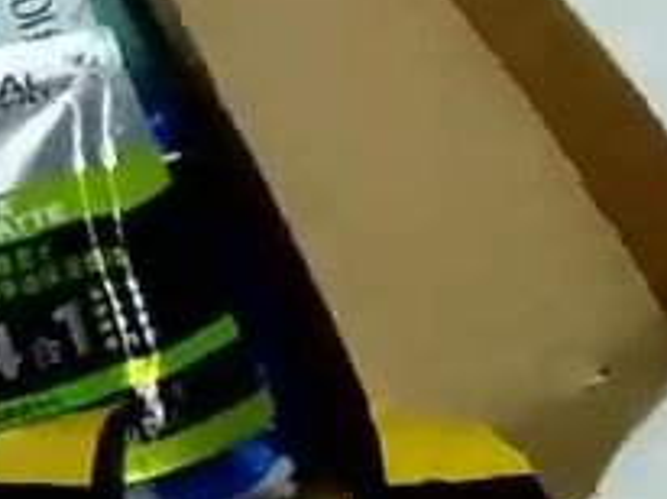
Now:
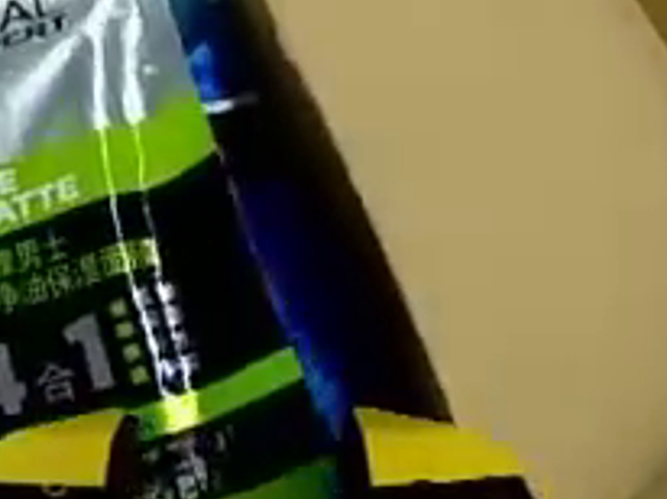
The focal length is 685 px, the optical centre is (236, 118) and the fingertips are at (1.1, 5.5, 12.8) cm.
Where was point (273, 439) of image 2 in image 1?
[217, 385]
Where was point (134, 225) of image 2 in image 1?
[107, 238]
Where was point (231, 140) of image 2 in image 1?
[184, 180]
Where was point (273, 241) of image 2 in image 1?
[215, 249]
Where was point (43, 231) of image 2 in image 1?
[36, 242]
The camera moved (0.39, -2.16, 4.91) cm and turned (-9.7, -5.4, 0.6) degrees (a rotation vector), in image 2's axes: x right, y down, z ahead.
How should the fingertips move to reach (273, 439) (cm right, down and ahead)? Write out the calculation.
Match in image 1: (217, 385)
Lens distortion: significant, but it mostly cancels in the depth
Without the rotation = (217, 385) rotated by (9.7, 5.4, -0.6) degrees = (283, 259)
Parallax in y = 259 - 439 = -180 px
Pixels from centre = 259 - 118 = 141 px
Depth = (focal length * move down - pixels from centre * move ahead) / parallax = (685 * (-2.16) - 141 * 4.91) / (-180) = (-1479.6 - 692.31) / (-180) = -2171.91 / (-180) = 12.1 cm
Right of the camera ≈ 0.7 cm
Down from the camera ≈ 6.2 cm
From the fingertips = (right, down, depth) - fingertips = (0.7, 6.2, 12.1) - (1.1, 5.5, 12.8) = (-0.4, 0.7, -0.7) cm
Between the fingers? yes
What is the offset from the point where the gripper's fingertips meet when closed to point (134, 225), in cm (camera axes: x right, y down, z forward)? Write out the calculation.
Match in image 1: (107, 238)
Lens distortion: small
Without the rotation = (107, 238) rotated by (9.7, 5.4, -0.6) degrees = (175, 121)
Parallax in y = 121 - 225 = -104 px
Pixels from centre = 121 - 118 = 3 px
Depth = (focal length * move down - pixels from centre * move ahead) / parallax = (685 * (-2.16) - 3 * 4.91) / (-104) = (-1479.6 - 14.73) / (-104) = -1494.33 / (-104) = 14.4 cm
Right of the camera = (x - centre x) * depth / focal length = (134 - 236) * 14.4 / 685 = -2.1 cm
Down from the camera = (y - centre y) * depth / focal length = (225 - 118) * 14.4 / 685 = 2.2 cm
From the fingertips = (right, down, depth) - fingertips = (-2.1, 2.2, 14.4) - (1.1, 5.5, 12.8) = (-3.2, -3.3, 1.6) cm
Between the fingers? no
